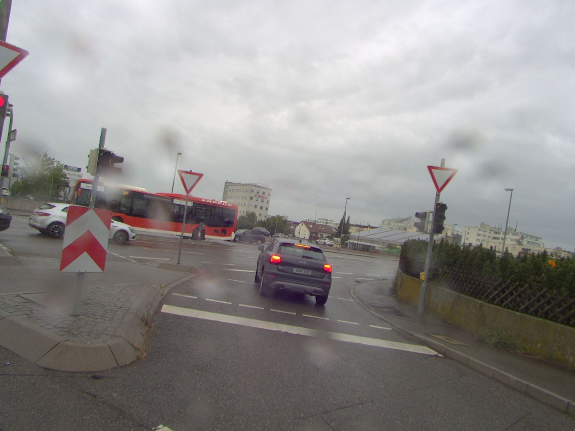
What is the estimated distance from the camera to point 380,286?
16.9 m

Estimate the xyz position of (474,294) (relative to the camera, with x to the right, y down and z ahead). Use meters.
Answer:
(4.69, 1.91, 9.00)

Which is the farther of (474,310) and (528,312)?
(474,310)

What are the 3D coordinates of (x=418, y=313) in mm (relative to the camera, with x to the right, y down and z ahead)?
(3751, 2714, 10280)

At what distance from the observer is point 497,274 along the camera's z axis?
27.1 feet

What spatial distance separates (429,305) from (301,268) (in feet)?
14.3

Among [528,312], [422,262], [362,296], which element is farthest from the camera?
[362,296]

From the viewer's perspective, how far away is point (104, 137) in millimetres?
8180

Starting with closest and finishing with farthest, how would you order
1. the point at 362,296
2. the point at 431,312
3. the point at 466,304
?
the point at 466,304 < the point at 431,312 < the point at 362,296

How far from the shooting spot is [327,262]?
8.85m

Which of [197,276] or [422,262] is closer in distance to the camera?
[197,276]

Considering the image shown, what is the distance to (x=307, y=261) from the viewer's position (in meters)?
8.70

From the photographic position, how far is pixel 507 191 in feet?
101

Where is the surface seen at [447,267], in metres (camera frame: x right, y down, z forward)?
(4.61, 1.44, 10.33)

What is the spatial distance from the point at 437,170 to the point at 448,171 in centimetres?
28

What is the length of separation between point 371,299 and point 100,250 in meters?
9.49

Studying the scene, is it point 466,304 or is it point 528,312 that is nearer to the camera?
point 528,312

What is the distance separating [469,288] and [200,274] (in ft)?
24.2

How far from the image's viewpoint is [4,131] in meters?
6.17

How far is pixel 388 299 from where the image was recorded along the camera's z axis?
12.8 m

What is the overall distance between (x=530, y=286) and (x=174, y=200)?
72.5ft

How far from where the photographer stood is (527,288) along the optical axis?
284 inches

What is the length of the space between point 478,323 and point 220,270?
26.3 feet
